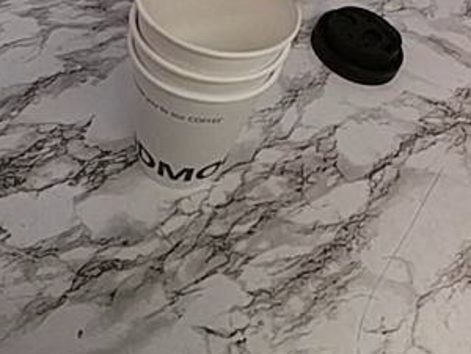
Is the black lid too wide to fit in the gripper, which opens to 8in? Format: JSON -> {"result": false}
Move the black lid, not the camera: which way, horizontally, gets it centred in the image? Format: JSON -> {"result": "left"}
